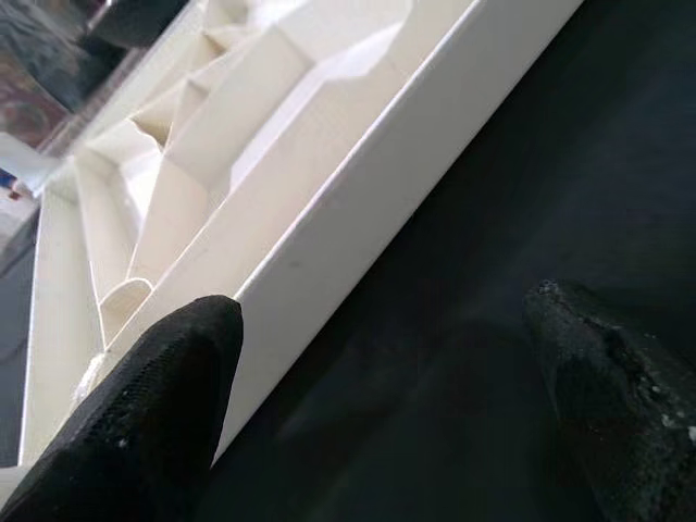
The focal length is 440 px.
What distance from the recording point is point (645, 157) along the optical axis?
0.12 m

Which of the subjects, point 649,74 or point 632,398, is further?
point 649,74

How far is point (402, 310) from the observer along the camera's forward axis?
5.35 inches

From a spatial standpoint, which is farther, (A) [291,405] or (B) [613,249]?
(A) [291,405]

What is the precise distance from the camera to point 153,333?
0.246 feet

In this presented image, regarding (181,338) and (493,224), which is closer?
(181,338)

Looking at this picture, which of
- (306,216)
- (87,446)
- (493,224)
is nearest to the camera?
(87,446)

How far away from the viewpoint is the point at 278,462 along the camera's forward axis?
0.13 m

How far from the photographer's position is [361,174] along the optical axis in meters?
0.11

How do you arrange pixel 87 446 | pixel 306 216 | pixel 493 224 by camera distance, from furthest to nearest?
1. pixel 493 224
2. pixel 306 216
3. pixel 87 446

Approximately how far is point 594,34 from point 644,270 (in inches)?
3.60

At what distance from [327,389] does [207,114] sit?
0.19m

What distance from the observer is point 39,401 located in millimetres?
156

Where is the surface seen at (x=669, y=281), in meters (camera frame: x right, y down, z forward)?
(0.074, 0.006, 0.101)

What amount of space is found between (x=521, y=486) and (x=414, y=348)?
0.04 metres

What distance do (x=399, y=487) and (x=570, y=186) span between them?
0.10 meters

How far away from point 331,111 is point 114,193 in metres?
0.23

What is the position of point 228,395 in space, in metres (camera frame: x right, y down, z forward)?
(-0.024, 0.028, 0.088)

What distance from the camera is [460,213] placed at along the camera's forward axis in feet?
0.47

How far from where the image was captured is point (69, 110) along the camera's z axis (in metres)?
0.79

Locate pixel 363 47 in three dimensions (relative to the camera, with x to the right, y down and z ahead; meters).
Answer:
(0.008, -0.117, 0.246)

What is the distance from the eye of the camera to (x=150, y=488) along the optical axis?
62mm

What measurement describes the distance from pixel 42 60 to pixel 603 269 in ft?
3.10
